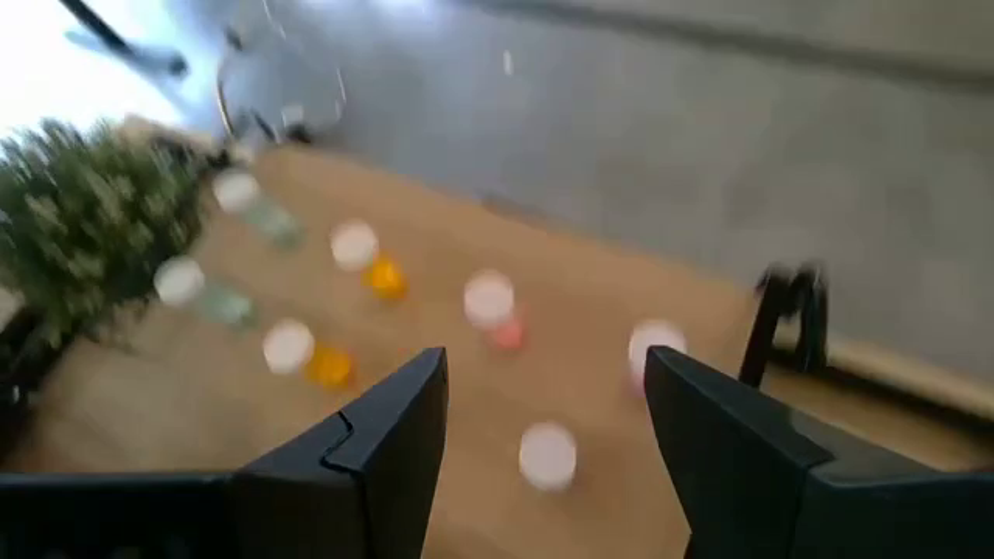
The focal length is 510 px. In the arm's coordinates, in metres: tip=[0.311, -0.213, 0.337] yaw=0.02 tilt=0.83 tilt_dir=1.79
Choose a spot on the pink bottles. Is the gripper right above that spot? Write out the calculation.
Pink bottles: pixel (547, 454)
Going straight down, the gripper lands at: (598, 464)
Gap right in the picture ~ -0.021 m
Gap up in the picture ~ -0.002 m
Picture right, in the arm's axes = (cos(yaw), sin(yaw)) = (cos(0.02), sin(0.02)) = (1.000, 0.020)
Picture up, in the arm's axes = (-sin(yaw), cos(yaw)) = (-0.020, 1.000)
Move = gap right * picture right + gap up * picture up = -0.021 * (1.000, 0.020) + (-0.002) * (-0.020, 1.000) = (-0.021, -0.002) m
New position = tip + move = (0.311, -0.213) + (-0.021, -0.002) = (0.290, -0.215) m
Length of the move = sqrt((-0.021)**2 + (-0.002)**2) = 0.021 m
Lined up (within 0.02 m)? 0.021 >= 0.02, so no
